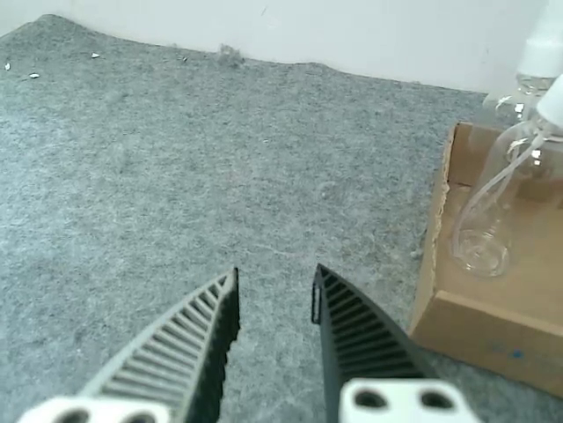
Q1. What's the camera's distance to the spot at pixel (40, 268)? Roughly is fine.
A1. 10 inches from the camera.

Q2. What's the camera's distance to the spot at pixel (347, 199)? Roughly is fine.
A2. 12 inches from the camera.

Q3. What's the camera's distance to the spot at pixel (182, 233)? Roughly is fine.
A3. 11 inches from the camera.

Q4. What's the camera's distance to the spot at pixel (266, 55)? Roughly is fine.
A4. 17 inches from the camera.

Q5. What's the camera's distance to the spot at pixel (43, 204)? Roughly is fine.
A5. 11 inches from the camera.

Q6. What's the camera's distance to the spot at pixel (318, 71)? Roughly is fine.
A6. 17 inches from the camera.

